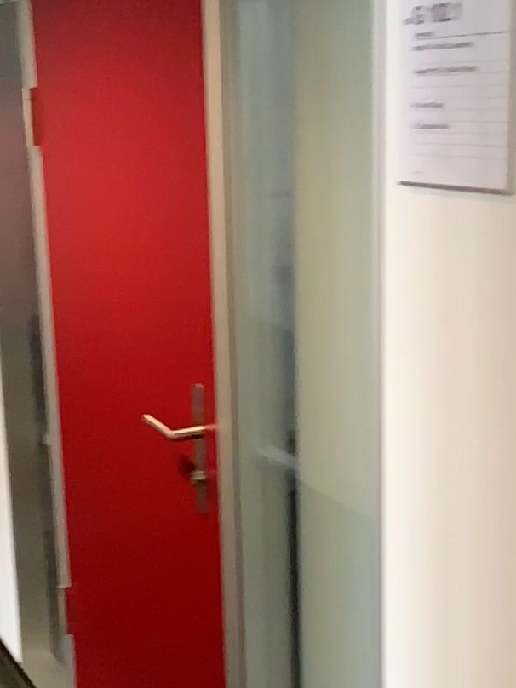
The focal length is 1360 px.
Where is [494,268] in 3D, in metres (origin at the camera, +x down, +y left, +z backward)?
(-0.08, -0.25, -1.46)

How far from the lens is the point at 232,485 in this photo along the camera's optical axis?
2.15m

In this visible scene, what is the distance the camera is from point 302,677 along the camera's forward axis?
2.20m

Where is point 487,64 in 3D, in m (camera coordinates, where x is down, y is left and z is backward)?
(-0.29, -0.24, -1.43)

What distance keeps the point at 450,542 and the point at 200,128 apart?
33.3 inches

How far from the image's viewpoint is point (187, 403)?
231 centimetres

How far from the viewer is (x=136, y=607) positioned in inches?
106

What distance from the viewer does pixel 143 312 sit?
2.49m

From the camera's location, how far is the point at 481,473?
1.52 meters

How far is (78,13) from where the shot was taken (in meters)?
2.67

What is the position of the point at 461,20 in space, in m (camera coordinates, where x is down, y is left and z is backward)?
(-0.34, -0.21, -1.46)

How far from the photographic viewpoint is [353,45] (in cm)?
194

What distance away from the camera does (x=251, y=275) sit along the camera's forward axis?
6.78 feet
